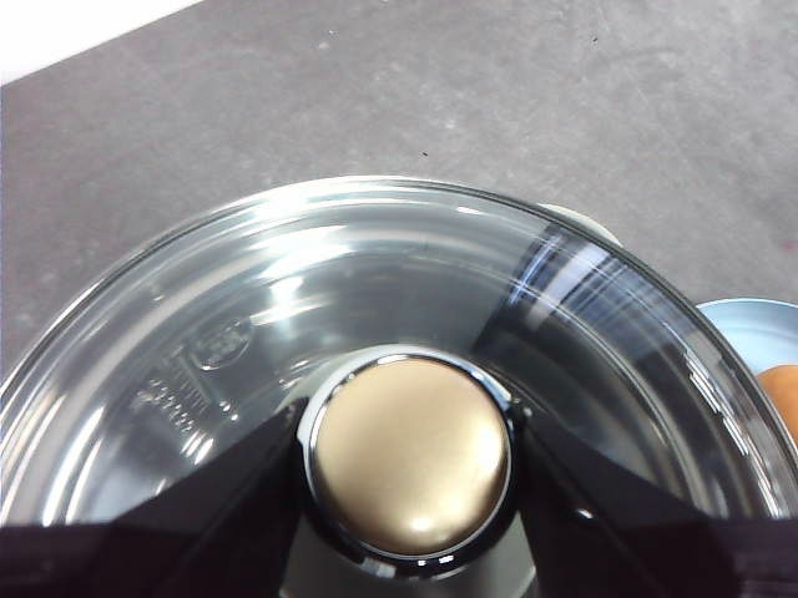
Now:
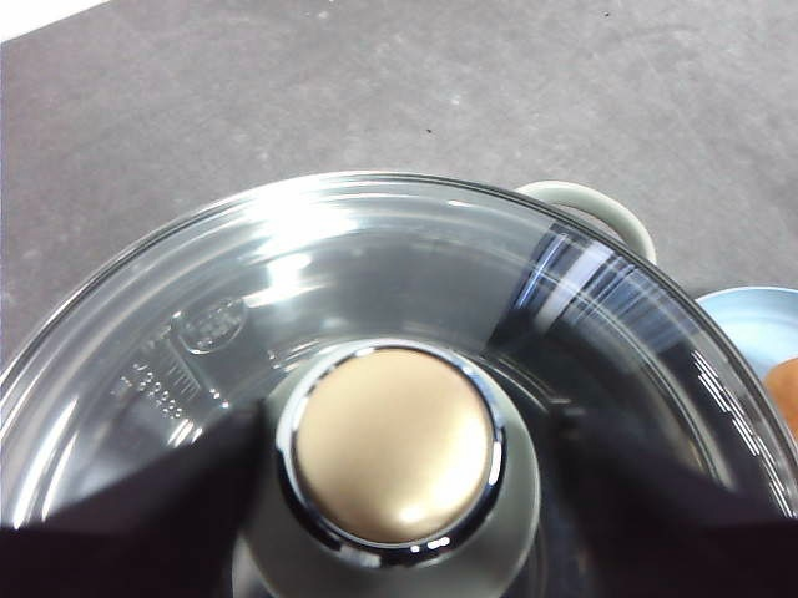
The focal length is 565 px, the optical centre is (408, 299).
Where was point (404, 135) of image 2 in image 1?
[402, 158]
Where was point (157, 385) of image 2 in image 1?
[170, 400]
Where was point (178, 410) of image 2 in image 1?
[190, 423]
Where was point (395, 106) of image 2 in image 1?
[393, 131]
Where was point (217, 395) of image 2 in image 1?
[227, 408]
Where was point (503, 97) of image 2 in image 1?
[495, 121]
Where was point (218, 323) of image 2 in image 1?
[227, 341]
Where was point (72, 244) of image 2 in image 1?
[88, 268]
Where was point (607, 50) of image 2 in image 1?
[596, 73]
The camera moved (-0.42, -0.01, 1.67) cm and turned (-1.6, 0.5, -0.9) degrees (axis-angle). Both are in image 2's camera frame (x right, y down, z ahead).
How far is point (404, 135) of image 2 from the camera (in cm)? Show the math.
In image 1: (402, 158)
Lens distortion: small
Corrected for the turn = (402, 158) rotated by (1.6, -0.5, 0.9) degrees = (399, 141)
Parallax in y = 141 - 135 = 6 px, too small to triangulate
Depth by eye ≈ 42.5 cm
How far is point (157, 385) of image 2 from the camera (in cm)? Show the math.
In image 1: (170, 400)
Lens distortion: small
Corrected for the turn = (170, 400) rotated by (1.6, -0.5, 0.9) degrees = (164, 380)
Parallax in x = 164 - 157 = 7 px, too small to triangulate
Depth by eye ≈ 20.1 cm
